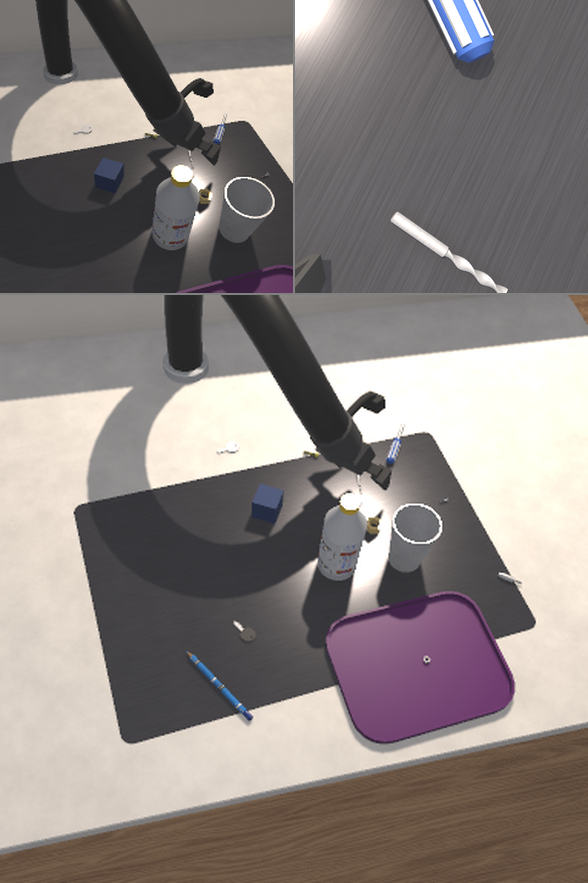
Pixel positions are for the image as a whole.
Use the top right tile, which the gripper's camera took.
i need the depth for the spot at pixel x=335, y=47
In centimetres, please. Reply in plain English.
The range from the camera to the spot at pixel x=335, y=47 is 13.4 cm.
Find the distance between the spot at pixel x=385, y=89 and the spot at pixel x=437, y=177. In centimetres, please. Reply in plain English.
The 3D distance between the spot at pixel x=385, y=89 and the spot at pixel x=437, y=177 comes to 3.7 cm.
How distant is the spot at pixel x=376, y=128 from the spot at pixel x=335, y=47? In centimetres, please. Reply in plain English.
Straight-line distance, the spot at pixel x=335, y=47 to the spot at pixel x=376, y=128: 3.1 cm.
Give the depth of the spot at pixel x=357, y=177 relative to the camera. In centimetres, please. Reply in plain English.
The z-distance from the camera to the spot at pixel x=357, y=177 is 13.4 cm.
Estimate the distance from the camera to the spot at pixel x=385, y=89. In centimetres, please. Reply in plain English.
The estimated depth of the spot at pixel x=385, y=89 from the camera is 13.6 cm.
How far does the camera sit from the spot at pixel x=437, y=177? In centimetres, please. Reply in plain English.
The spot at pixel x=437, y=177 sits 13.9 cm from the camera.
Has the spot at pixel x=376, y=128 got more than 10 cm of space between it and the camera?
yes
Looking at this photo, what's the depth of the spot at pixel x=583, y=15? In centimetres, please. Reply in plain English.
The camera is separated from the spot at pixel x=583, y=15 by 15.1 cm.
